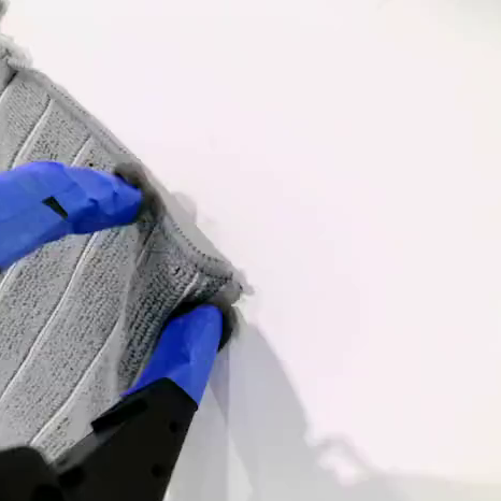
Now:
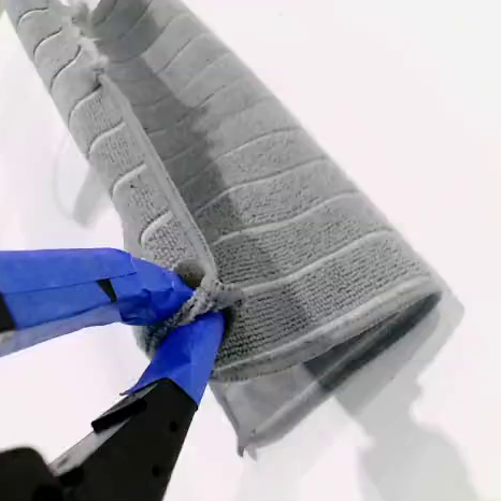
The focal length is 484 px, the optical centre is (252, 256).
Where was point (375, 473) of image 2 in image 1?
out of view
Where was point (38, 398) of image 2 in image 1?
out of view
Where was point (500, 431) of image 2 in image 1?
out of view
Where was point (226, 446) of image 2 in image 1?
out of view
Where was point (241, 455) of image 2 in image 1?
out of view
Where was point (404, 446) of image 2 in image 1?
out of view
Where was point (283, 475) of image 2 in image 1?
out of view
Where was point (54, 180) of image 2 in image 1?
out of view
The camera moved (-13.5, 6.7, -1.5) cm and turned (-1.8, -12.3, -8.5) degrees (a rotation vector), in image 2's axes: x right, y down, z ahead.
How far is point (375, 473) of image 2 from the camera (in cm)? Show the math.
Same point in image 1: out of view, so can't triangulate
Depth by eye ≈ 20.1 cm
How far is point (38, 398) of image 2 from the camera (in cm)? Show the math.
Same point in image 1: out of view, so can't triangulate
Depth by eye ≈ 39.6 cm
